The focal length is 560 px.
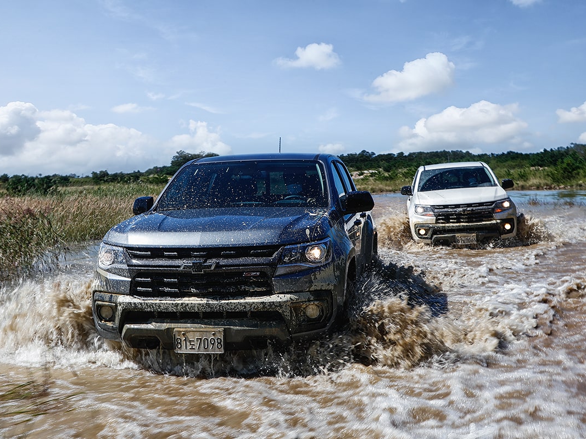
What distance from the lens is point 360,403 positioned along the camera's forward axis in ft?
11.7

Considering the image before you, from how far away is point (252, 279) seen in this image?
3.73 m

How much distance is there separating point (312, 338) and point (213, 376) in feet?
2.87

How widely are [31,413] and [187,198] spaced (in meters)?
2.17

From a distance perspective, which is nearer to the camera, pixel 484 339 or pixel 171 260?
pixel 171 260

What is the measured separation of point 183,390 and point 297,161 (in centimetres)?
238

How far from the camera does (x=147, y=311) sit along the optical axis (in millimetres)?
3831

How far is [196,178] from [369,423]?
9.54ft

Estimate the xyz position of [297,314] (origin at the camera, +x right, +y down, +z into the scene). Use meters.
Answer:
(0.03, 0.64, 3.76)

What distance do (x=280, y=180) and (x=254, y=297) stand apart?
1.58 metres

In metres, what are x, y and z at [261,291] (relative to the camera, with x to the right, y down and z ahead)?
(-0.21, 0.48, 3.74)

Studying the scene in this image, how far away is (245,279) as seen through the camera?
3.74 meters

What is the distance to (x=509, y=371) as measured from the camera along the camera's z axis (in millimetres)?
4088

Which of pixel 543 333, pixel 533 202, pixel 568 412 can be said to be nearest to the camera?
pixel 568 412

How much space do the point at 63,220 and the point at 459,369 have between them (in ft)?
28.4

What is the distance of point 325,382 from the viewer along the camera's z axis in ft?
13.1

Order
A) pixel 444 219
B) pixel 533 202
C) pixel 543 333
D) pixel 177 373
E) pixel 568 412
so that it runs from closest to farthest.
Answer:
pixel 568 412
pixel 177 373
pixel 543 333
pixel 444 219
pixel 533 202

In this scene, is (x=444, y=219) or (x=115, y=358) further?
(x=444, y=219)

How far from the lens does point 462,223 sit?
10.1 m

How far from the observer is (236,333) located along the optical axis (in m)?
3.71

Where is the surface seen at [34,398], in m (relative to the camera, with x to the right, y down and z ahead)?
(-1.75, 1.21, 3.80)

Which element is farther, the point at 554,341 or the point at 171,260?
the point at 554,341

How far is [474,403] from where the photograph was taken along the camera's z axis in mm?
3524
